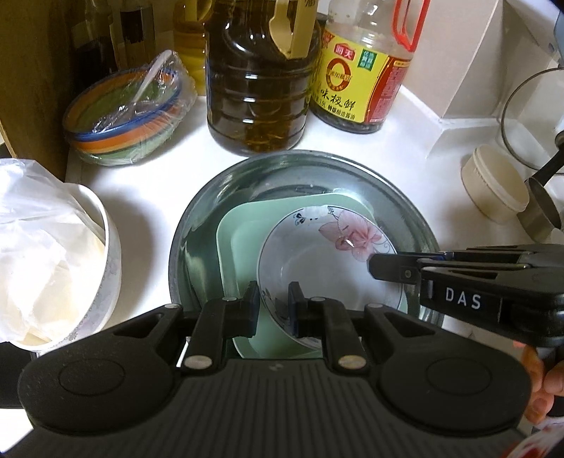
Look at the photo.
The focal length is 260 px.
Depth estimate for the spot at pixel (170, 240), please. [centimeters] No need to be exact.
21 centimeters
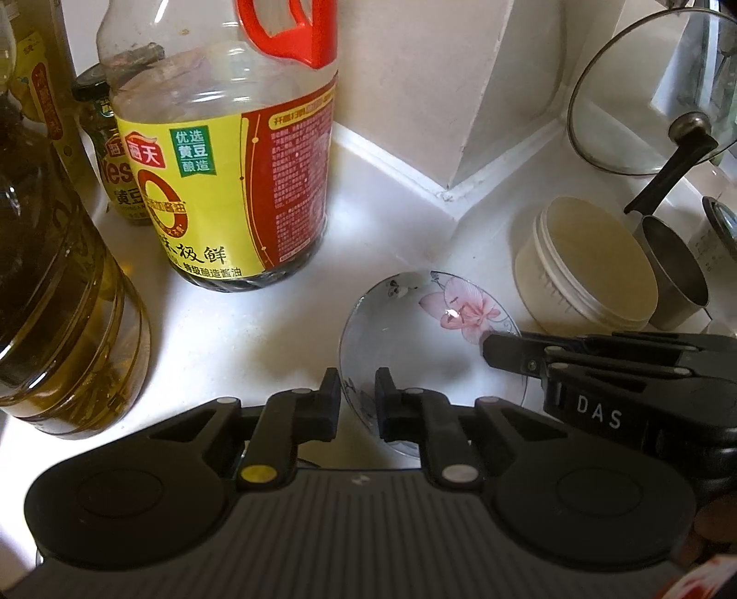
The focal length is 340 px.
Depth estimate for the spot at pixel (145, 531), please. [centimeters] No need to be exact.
4 centimeters
